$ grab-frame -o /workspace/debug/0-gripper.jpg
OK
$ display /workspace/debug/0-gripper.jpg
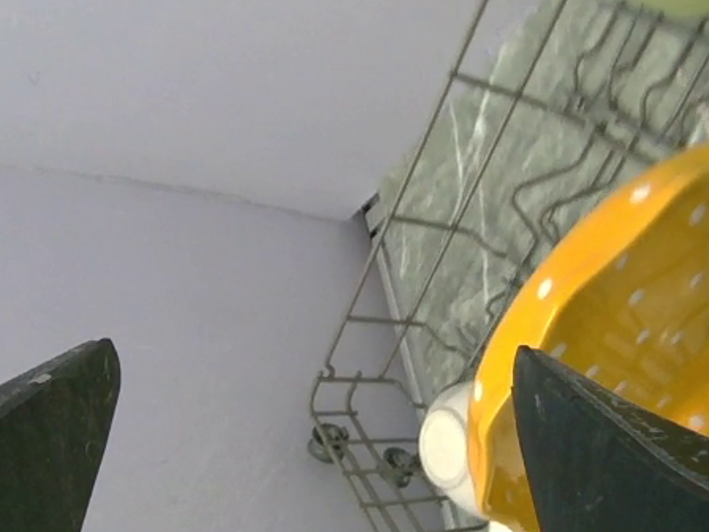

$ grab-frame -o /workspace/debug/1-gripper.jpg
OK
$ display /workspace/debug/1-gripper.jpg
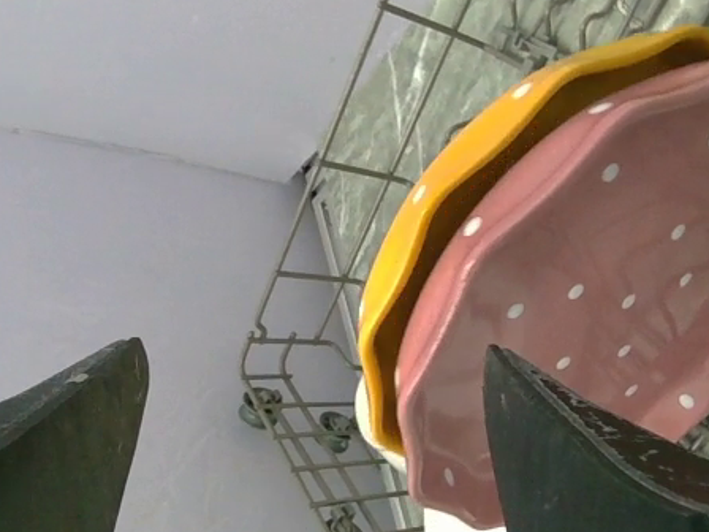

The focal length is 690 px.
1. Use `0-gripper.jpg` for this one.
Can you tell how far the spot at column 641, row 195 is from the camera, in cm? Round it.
22 centimeters
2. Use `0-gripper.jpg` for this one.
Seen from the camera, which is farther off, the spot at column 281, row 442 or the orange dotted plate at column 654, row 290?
the spot at column 281, row 442
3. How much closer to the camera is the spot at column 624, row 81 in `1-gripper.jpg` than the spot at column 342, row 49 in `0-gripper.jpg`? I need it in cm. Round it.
29 centimeters
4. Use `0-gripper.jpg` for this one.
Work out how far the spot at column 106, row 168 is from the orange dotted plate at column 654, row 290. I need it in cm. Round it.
45 centimeters
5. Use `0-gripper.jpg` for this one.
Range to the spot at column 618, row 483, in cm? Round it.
9 centimeters
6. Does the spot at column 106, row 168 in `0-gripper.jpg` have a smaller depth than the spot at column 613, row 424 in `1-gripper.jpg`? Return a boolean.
false
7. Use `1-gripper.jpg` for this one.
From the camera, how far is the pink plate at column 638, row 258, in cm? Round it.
24 centimeters
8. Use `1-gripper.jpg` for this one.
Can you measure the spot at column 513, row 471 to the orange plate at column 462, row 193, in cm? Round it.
11 centimeters
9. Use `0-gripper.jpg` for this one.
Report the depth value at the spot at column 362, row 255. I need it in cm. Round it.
69 centimeters
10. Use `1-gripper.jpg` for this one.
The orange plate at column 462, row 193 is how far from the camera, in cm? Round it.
22 centimeters
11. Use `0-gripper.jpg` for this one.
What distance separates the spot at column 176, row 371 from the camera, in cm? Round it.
52 centimeters
